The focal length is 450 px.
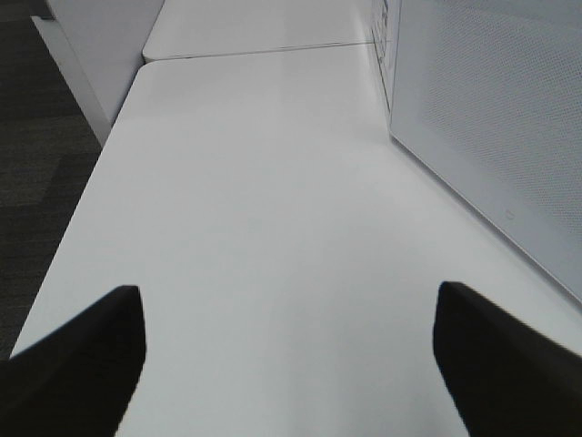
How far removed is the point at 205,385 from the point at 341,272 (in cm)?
14.9

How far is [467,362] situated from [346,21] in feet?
2.296

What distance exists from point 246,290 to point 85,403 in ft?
1.052

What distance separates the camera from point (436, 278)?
395mm

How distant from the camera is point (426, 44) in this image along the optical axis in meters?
0.410

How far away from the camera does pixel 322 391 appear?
13.44 inches

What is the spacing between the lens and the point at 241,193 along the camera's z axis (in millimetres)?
492

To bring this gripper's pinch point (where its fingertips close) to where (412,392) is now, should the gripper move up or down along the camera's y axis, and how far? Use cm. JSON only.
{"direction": "down", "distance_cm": 11.1}

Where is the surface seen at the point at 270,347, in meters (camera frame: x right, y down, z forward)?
(-0.015, 0.122, 0.369)

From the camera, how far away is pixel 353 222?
44.6 cm

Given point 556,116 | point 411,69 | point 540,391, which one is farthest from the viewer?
point 411,69

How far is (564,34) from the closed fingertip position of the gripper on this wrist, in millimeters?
274

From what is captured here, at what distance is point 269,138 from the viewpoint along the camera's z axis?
1.797ft

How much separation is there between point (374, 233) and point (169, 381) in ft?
0.730

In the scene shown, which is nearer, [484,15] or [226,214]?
[484,15]

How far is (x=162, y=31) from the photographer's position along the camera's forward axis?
2.526 ft

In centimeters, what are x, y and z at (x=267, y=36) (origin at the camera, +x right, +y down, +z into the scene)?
(-3.4, -25.7, 71.7)

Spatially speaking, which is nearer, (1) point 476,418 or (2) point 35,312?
(1) point 476,418

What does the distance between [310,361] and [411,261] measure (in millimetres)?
130

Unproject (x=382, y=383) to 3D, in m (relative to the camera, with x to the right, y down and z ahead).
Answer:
(0.070, 0.139, 0.340)

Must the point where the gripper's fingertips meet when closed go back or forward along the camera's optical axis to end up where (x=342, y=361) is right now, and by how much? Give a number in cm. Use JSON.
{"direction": "forward", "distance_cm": 23.3}

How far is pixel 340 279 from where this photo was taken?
40.5 centimetres

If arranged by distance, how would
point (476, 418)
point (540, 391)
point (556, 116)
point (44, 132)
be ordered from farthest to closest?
1. point (44, 132)
2. point (556, 116)
3. point (476, 418)
4. point (540, 391)

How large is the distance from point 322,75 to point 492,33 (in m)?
0.313

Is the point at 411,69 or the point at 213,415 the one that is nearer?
the point at 213,415

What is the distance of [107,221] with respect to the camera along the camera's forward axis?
0.483m

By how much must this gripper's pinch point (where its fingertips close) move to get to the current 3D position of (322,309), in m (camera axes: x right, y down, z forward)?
(0.029, 0.063, 0.266)
